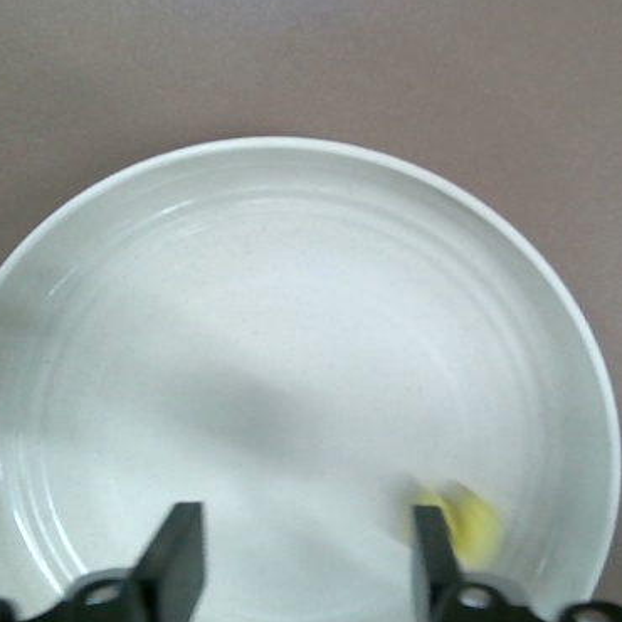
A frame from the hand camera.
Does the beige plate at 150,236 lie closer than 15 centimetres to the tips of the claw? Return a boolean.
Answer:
true
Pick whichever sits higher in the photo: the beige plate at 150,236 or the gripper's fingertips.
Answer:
the beige plate at 150,236
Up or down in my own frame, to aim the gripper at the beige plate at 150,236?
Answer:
up
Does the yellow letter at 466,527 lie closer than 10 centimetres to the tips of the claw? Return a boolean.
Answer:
true
